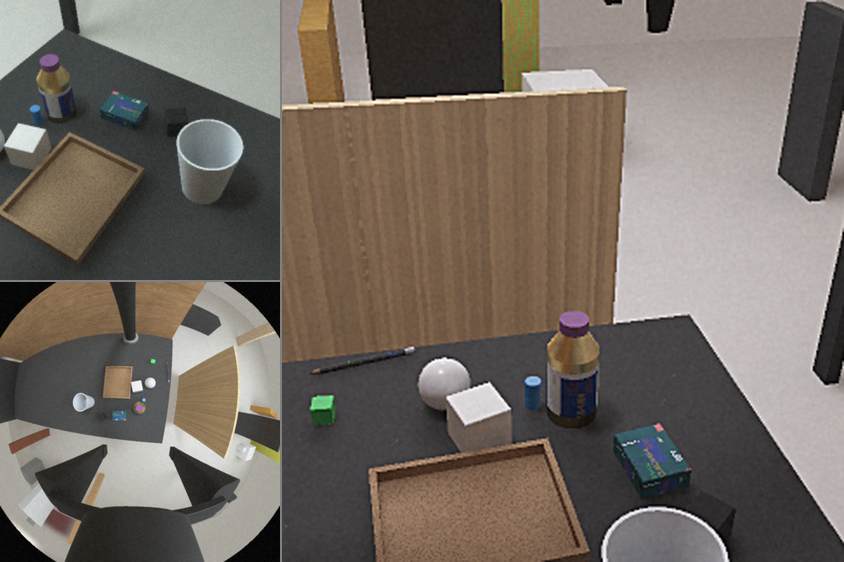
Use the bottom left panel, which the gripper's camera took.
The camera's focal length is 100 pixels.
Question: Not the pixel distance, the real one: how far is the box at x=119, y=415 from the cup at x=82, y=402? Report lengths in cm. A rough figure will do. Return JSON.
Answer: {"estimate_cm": 23}

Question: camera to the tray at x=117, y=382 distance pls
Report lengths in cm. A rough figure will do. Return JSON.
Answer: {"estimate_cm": 51}

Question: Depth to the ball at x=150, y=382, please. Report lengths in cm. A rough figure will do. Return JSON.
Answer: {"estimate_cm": 47}

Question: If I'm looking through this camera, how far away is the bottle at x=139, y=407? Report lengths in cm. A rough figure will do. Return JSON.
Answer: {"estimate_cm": 42}

